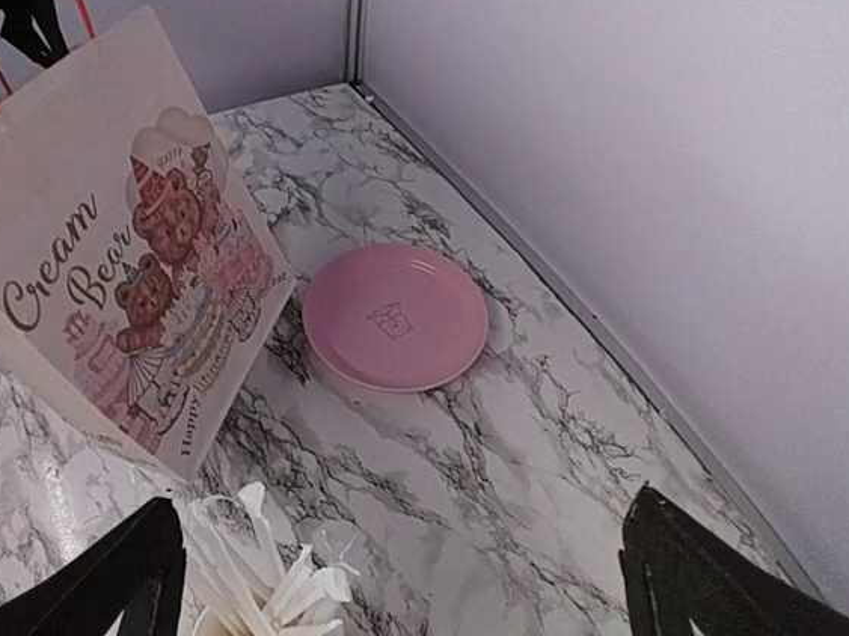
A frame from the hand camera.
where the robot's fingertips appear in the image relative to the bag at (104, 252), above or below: Below.
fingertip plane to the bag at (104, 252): 7.7 in.
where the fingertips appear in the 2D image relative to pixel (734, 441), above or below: Below.
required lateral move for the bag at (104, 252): Left.
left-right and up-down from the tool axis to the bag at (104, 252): Left: 7.0 in; down: 1.0 in.
